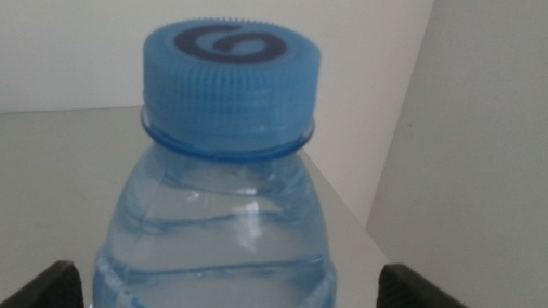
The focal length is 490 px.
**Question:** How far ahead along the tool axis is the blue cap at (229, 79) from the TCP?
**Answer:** 11.7 inches

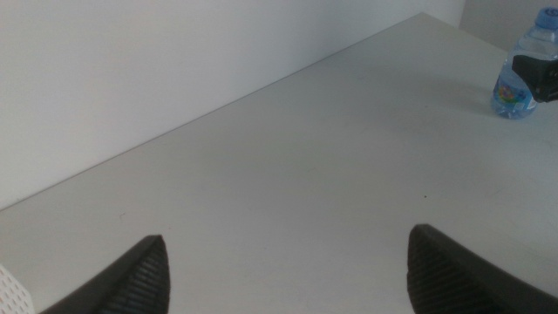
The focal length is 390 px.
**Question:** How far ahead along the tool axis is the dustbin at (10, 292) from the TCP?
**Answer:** 9.5 inches

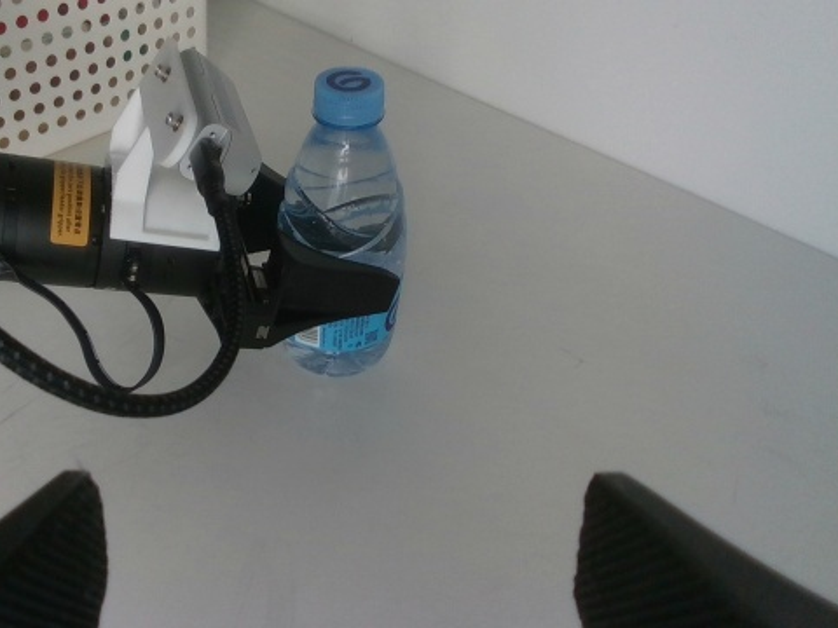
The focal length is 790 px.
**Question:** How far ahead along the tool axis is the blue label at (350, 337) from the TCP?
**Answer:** 11.8 inches

